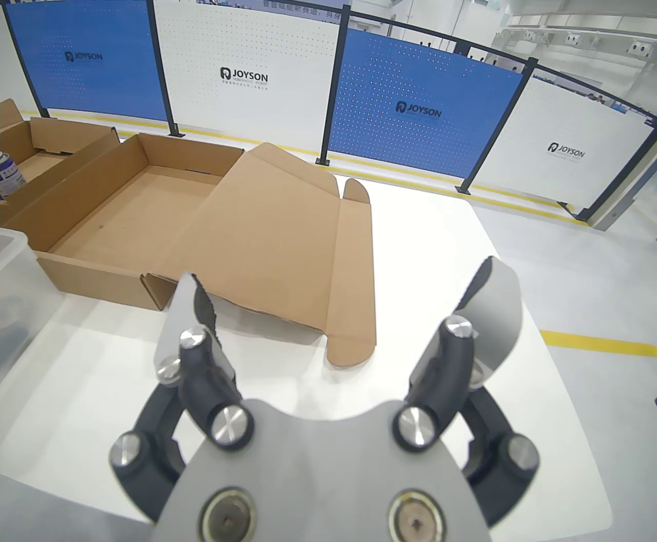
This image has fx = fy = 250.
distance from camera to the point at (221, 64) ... 1.9 m.
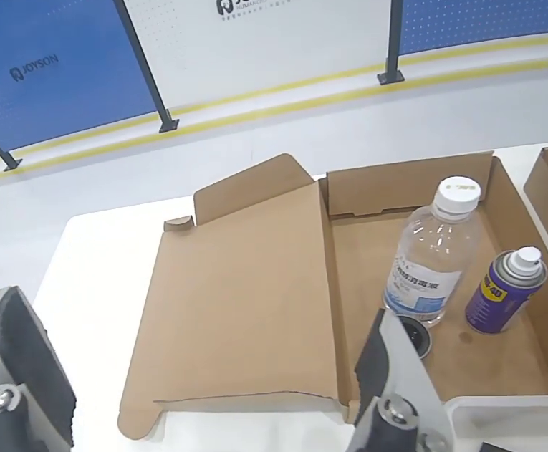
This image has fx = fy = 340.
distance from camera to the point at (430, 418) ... 0.1 m.
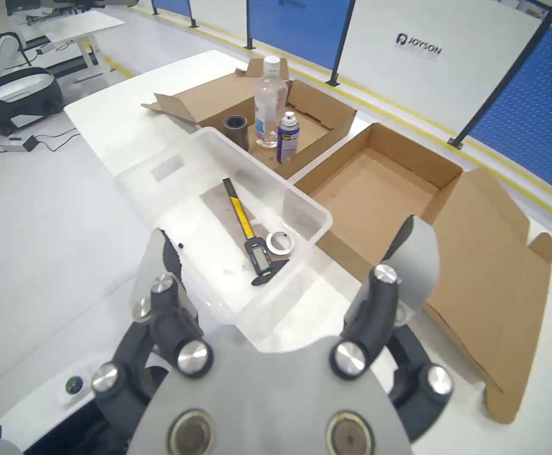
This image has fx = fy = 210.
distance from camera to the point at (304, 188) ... 0.4 m.
